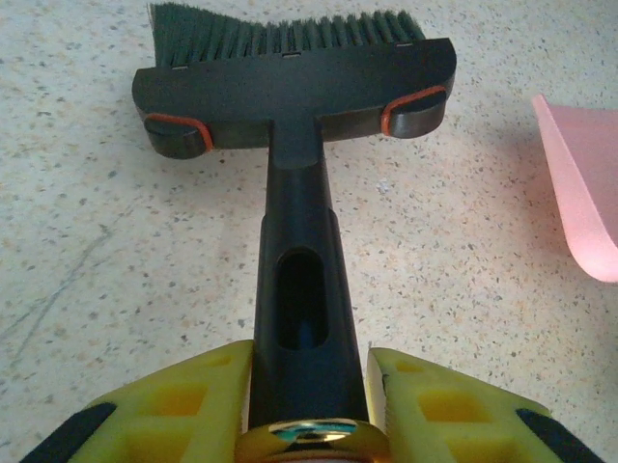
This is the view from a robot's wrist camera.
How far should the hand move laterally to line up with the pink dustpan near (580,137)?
right 18.9 cm
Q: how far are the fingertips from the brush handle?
1.6 cm
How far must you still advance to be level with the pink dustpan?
20.3 cm
